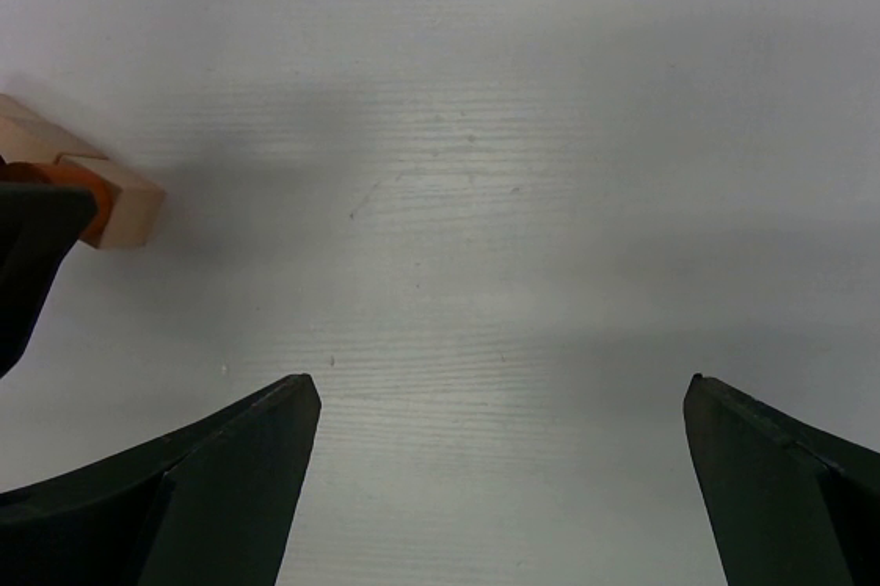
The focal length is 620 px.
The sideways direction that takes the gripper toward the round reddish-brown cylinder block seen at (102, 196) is left.
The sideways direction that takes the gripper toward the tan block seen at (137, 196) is left.
